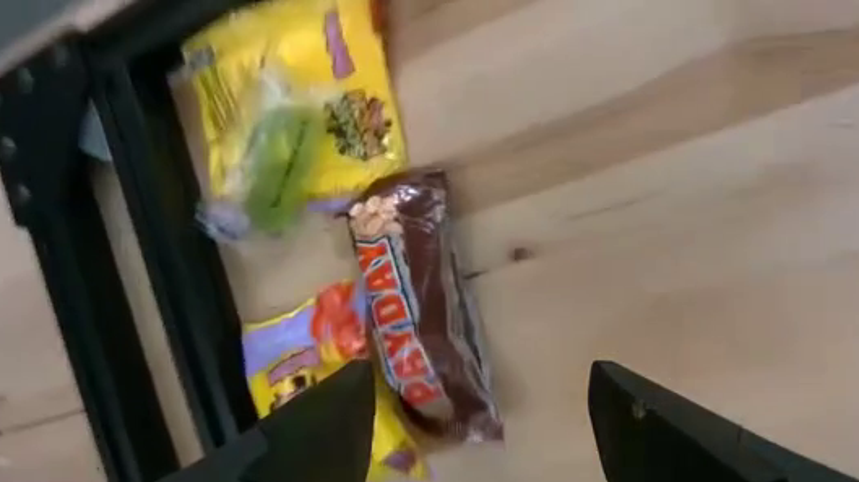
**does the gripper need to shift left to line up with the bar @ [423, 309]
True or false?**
true

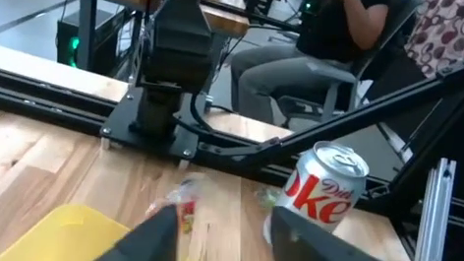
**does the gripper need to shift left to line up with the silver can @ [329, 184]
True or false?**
false

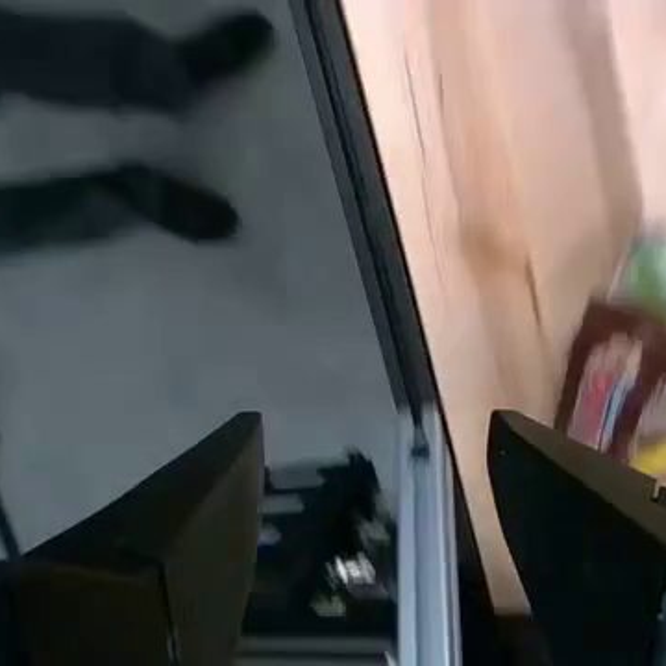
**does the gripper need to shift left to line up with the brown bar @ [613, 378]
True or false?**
false

